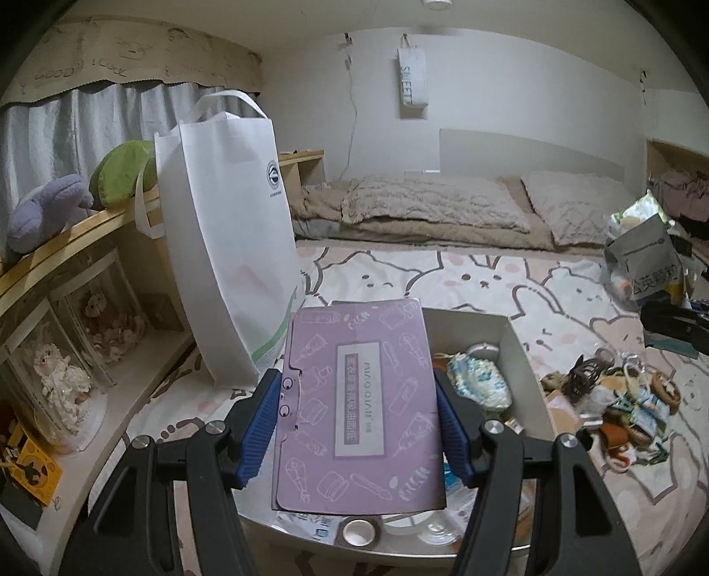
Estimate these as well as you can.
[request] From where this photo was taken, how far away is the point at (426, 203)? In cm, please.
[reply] Its depth is about 84.9 cm.
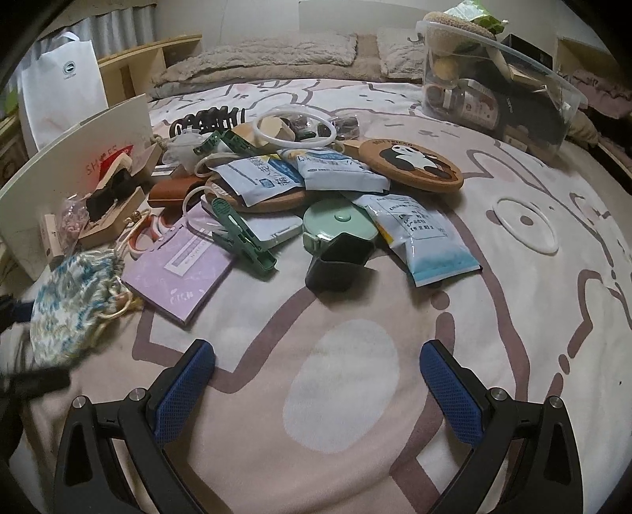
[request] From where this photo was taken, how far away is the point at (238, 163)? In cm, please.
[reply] Its depth is about 17.2 cm.
